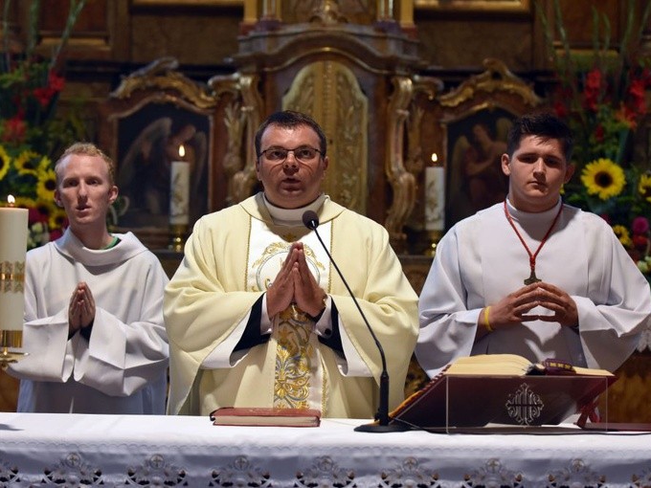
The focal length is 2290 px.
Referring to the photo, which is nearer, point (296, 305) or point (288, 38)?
point (296, 305)

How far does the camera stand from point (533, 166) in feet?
27.6

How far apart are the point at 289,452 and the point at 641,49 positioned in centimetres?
921

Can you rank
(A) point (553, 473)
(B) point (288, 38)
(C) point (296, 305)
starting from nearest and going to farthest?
(A) point (553, 473) < (C) point (296, 305) < (B) point (288, 38)

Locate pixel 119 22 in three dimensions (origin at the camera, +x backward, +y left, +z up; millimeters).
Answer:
(-15485, 1398, 1502)

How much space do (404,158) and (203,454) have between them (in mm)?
7827

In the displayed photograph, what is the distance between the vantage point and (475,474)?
6.12 meters

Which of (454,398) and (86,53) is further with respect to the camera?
(86,53)

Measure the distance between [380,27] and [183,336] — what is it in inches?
234

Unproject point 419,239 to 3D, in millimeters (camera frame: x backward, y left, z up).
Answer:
(-14089, -581, 27)

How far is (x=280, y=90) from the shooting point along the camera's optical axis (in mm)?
13603

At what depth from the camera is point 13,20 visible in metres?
15.2

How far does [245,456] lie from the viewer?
615 centimetres

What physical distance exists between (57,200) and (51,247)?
0.92 feet

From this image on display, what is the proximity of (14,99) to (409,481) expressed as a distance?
807 cm

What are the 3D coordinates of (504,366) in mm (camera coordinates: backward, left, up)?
(-6580, -514, -354)

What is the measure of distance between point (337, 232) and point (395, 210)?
200 inches

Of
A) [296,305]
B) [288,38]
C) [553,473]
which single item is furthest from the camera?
[288,38]

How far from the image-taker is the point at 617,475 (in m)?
6.15

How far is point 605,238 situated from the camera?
873cm

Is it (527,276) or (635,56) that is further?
(635,56)

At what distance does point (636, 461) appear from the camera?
6.15 meters

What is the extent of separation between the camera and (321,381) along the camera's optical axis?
7.97 meters
